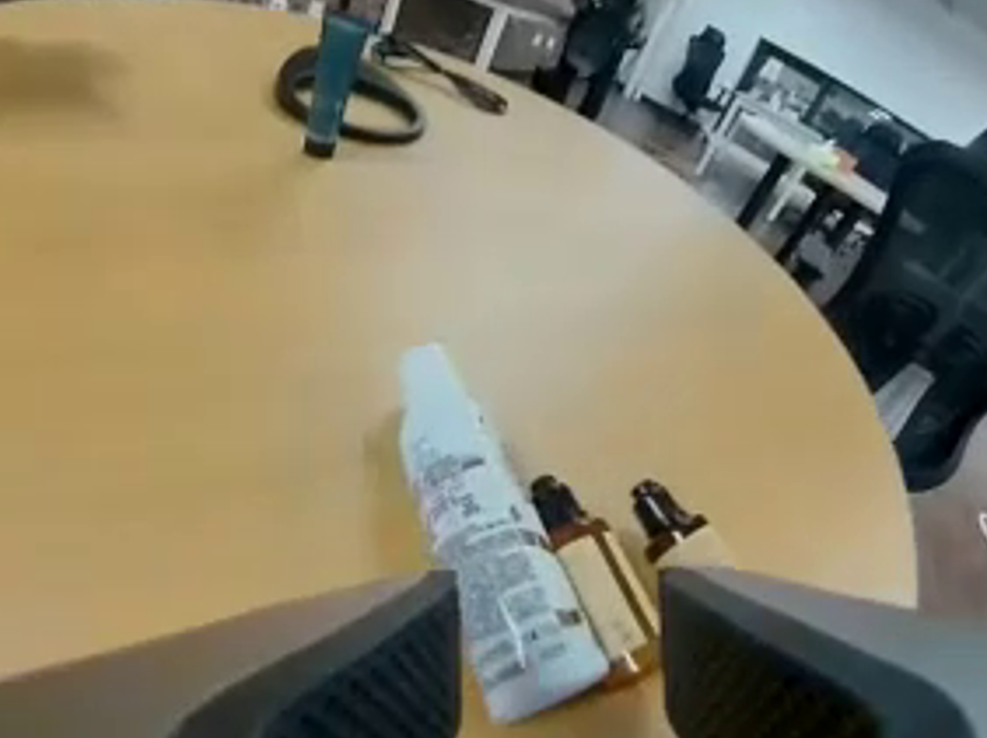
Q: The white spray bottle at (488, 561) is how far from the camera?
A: 0.156 m
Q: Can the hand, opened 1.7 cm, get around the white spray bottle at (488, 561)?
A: nope
